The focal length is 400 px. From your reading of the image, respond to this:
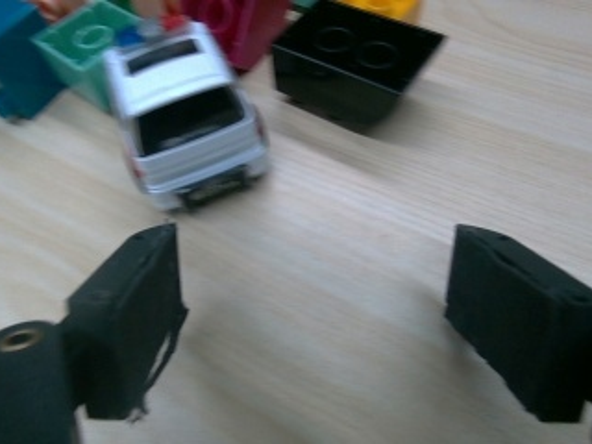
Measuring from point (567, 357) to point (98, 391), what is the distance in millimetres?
73

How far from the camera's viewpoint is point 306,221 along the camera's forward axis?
0.407 feet

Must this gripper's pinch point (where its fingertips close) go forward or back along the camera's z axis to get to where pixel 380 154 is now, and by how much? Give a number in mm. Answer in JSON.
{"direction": "forward", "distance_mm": 23}

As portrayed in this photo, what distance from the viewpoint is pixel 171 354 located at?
0.338 feet

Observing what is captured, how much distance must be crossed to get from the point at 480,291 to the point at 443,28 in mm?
132

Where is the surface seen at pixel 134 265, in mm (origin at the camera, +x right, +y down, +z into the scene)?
(-29, 8, 71)

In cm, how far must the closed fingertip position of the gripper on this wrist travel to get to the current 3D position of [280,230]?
1.4

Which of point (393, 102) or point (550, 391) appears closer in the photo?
point (550, 391)

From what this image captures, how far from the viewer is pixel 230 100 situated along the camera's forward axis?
109mm

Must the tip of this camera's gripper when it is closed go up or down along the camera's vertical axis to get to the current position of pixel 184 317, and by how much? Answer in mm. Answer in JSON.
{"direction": "down", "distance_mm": 19}

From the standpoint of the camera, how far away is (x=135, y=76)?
104mm

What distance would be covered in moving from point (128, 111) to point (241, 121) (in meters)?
0.03

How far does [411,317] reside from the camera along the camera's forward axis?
0.11 m

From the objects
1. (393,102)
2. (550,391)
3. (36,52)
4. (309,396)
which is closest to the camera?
(550,391)

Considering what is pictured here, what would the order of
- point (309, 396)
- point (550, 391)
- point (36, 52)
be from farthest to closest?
point (36, 52)
point (309, 396)
point (550, 391)

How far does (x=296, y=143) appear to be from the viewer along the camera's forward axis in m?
0.14

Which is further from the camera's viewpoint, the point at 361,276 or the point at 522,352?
the point at 361,276

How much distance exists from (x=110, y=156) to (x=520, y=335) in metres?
0.14

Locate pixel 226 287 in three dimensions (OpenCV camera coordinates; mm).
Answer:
(-20, 19, 114)

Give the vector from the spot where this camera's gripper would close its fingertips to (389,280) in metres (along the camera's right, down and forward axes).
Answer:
(0.022, 0.010, 0.000)

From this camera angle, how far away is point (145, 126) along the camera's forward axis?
10.3cm

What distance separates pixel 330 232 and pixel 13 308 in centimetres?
9.6

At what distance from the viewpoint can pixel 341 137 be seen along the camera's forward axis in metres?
0.14

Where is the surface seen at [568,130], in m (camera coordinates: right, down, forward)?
(0.091, -0.031, 0.138)

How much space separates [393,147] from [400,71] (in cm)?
2.4

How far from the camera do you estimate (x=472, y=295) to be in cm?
8.3

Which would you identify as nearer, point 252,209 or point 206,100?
point 206,100
